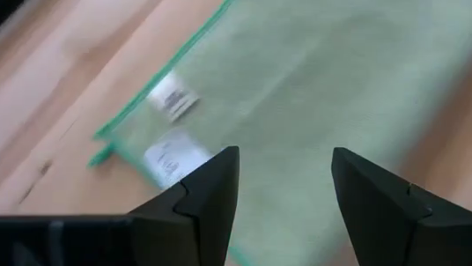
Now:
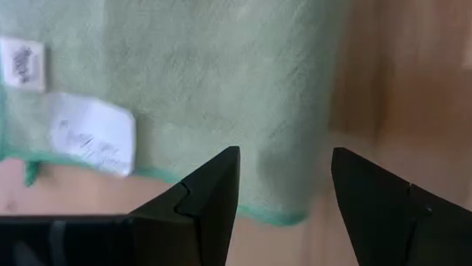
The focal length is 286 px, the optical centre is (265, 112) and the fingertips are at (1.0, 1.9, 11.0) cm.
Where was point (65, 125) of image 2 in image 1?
[166, 147]
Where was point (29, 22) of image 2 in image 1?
[202, 79]
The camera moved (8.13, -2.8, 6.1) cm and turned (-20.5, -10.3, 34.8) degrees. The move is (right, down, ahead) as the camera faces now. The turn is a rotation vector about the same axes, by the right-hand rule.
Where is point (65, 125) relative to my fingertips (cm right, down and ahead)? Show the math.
Same point in image 1: (166, 147)
Lens distortion: small
Corrected for the turn = (166, 147) rotated by (20.5, 10.3, -34.8) degrees = (225, 84)
Parallax in x = 225 - 65 = 160 px
Pixels from centre = 225 - 265 = -40 px
Depth = (focal length · move right - pixels from centre · move ahead) / parallax = (286 · 8.13 - (-40) · 6.1) / 160 = (2325.18 - (-244)) / 160 = 2569.18 / 160 = 16.1 cm
Right of the camera ≈ -11.4 cm
Down from the camera ≈ 0.8 cm
From the fingertips = (right, down, depth) - fingertips = (-11.4, 0.8, 16.1) - (1.0, 1.9, 11.0) = (-12.4, -1.1, 5.1) cm
Would the fingertips close on that exact spot? no
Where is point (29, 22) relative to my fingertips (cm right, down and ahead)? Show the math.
Same point in image 1: (202, 79)
Lens distortion: small
Corrected for the turn = (202, 79) rotated by (20.5, 10.3, -34.8) degrees = (209, 6)
Parallax in x = 209 - 29 = 180 px
Pixels from centre = 209 - 265 = -56 px
Depth = (focal length · move right - pixels from centre · move ahead) / parallax = (286 · 8.13 - (-56) · 6.1) / 180 = (2325.18 - (-341.6)) / 180 = 2666.78 / 180 = 14.8 cm
Right of the camera ≈ -12.4 cm
Down from the camera ≈ -4.7 cm
From the fingertips = (right, down, depth) - fingertips = (-12.4, -4.7, 14.8) - (1.0, 1.9, 11.0) = (-13.4, -6.6, 3.8) cm
Would the fingertips close on that exact spot? no
